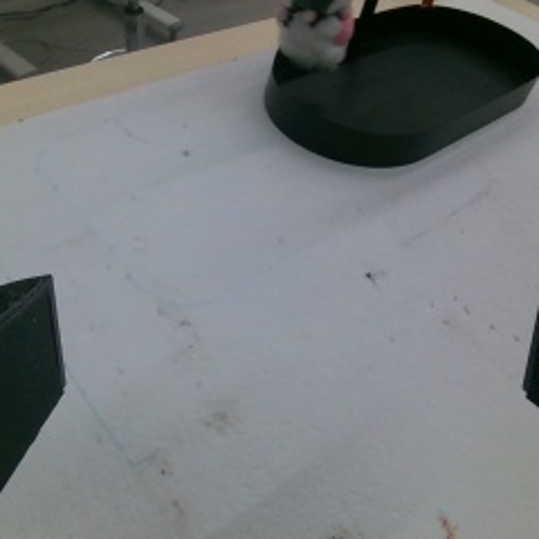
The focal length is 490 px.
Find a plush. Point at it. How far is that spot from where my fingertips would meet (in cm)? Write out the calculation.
Where the fingertips would meet: pixel (286, 301), depth ≈ 11.4 cm
Plush: pixel (313, 30), depth ≈ 38.8 cm
Forward = object depth - fingertip depth = 38.8 - 11.4 = 27.4 cm
Right of the fingertips ≈ 4.5 cm
Down from the fingertips ≈ -19.9 cm
Distance = sqrt(forward^2 + right^2 + down^2) = sqrt(27.4^2 + 4.5^2 + (-19.9)^2) = 34.2 cm
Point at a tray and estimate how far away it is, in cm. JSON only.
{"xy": [490, 106], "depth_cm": 39.4}
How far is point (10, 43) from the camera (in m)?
1.63
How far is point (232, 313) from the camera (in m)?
0.27
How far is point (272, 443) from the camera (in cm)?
22.2
